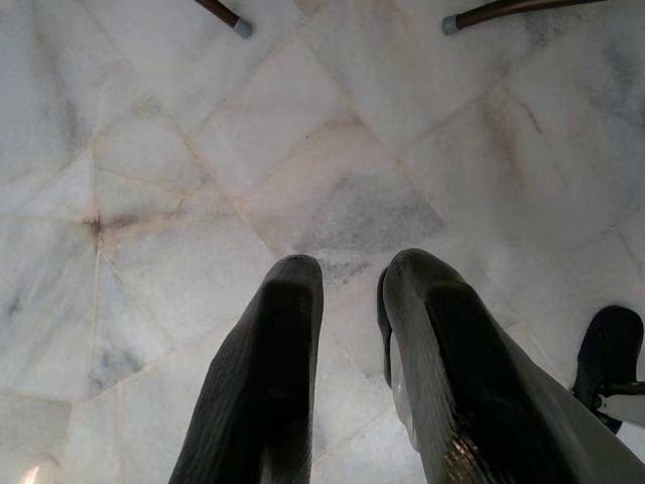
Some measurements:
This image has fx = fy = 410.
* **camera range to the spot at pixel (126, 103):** 72.9 cm.
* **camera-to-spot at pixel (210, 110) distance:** 70.4 cm.
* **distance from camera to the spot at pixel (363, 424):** 65.9 cm.
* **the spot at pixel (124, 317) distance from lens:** 71.8 cm.
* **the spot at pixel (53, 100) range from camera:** 75.3 cm.
